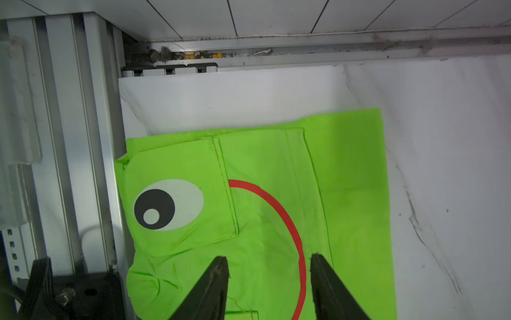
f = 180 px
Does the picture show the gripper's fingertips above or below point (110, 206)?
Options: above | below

below

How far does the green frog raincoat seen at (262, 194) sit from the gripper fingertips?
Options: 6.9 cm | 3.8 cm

6.9 cm

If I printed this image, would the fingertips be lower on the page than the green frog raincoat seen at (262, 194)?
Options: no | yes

yes

